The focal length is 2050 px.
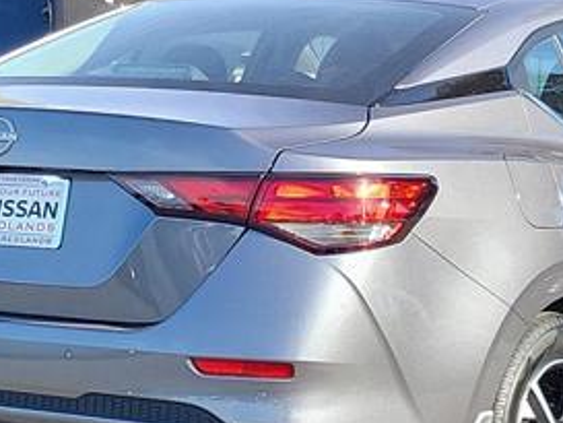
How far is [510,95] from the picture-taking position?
5.35 m

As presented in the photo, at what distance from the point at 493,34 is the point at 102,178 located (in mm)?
1229

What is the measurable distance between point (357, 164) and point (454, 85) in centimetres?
58

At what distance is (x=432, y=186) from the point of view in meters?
4.89

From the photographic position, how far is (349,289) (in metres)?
4.71

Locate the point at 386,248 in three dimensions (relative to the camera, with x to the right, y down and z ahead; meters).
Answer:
(0.25, 0.09, 4.78)

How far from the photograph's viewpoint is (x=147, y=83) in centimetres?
530

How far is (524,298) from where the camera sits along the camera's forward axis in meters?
5.07

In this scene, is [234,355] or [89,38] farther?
[89,38]

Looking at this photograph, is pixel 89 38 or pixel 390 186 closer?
pixel 390 186

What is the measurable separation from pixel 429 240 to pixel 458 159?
10.2 inches

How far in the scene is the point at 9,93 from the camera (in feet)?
17.4

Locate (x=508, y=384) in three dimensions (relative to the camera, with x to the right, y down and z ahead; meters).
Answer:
(0.56, 0.43, 5.04)

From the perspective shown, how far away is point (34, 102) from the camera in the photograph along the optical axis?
5142 mm

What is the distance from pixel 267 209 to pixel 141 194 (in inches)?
12.2

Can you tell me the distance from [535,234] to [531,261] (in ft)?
0.26

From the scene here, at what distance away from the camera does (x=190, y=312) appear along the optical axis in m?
4.72

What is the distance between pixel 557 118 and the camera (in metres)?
5.48

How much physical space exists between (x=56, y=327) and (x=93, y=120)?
0.50 metres

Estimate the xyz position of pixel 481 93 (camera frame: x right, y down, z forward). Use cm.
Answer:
(52, -30, 528)

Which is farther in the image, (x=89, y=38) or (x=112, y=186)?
(x=89, y=38)
